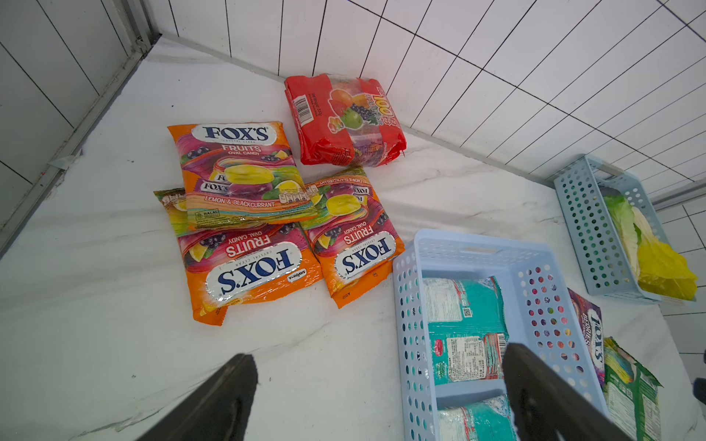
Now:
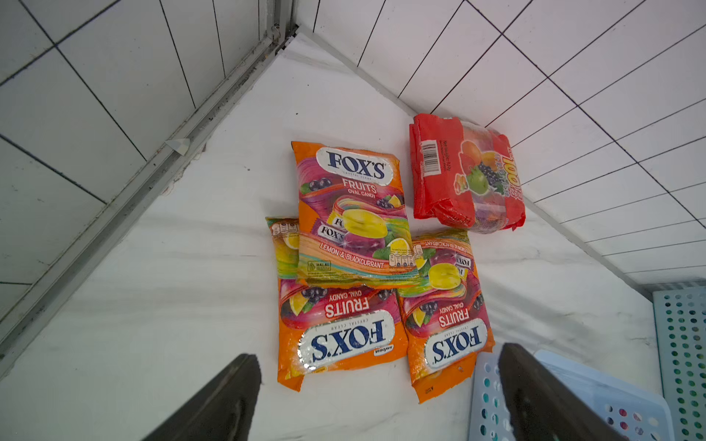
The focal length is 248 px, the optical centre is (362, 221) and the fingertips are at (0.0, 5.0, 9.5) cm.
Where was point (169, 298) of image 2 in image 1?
[73, 281]
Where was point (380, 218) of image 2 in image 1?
[265, 169]
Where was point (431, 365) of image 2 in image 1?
[344, 276]
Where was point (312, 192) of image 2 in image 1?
[191, 160]
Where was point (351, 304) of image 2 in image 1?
[252, 242]
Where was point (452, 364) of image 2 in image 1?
[366, 273]
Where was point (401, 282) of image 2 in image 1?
[297, 215]
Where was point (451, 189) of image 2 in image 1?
[326, 130]
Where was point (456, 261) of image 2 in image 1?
[354, 191]
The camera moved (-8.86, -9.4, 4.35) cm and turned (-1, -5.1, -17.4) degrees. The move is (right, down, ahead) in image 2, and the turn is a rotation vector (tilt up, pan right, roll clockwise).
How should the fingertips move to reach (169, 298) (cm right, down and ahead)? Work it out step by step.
Match in image 1: (73, 281)
Lens distortion: small
Without the rotation = (73, 281) rotated by (1, 5.1, 17.4) degrees = (117, 194)
Parallax in y = 194 − 298 = -104 px
Pixels from centre = 194 − 221 = -27 px
Depth = (focal length × move down − pixels from centre × move ahead) ÷ parallax = (248 × (-9.4) − (-27) × 4.35) ÷ (-104) = (-2331.2 − (-117.45)) ÷ (-104) = -2213.75 ÷ (-104) = 21.3 cm
Right of the camera ≈ -16.7 cm
Down from the camera ≈ 6.2 cm
From the fingertips = (right, down, depth) − fingertips = (-16.7, 6.2, 21.3) − (0.0, 5.0, 9.5) = (-16.7, 1.2, 11.8) cm
Would the fingertips close on that exact spot? no
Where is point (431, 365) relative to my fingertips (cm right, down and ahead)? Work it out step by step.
Match in image 1: (344, 276)
Lens distortion: small
Without the rotation = (344, 276) rotated by (1, 5.1, 17.4) degrees = (351, 267)
Parallax in y = 267 − 365 = -98 px
Pixels from centre = 267 − 221 = 46 px
Depth = (focal length × move down − pixels from centre × move ahead) ÷ parallax = (248 × (-9.4) − 46 × 4.35) ÷ (-98) = (-2331.2 − 200.1) ÷ (-98) = -2531.3 ÷ (-98) = 25.8 cm
Right of the camera ≈ 7.1 cm
Down from the camera ≈ 14.1 cm
From the fingertips = (right, down, depth) − fingertips = (7.1, 14.1, 25.8) − (0.0, 5.0, 9.5) = (7.1, 9.1, 16.3) cm
Would the fingertips close on that exact spot? no
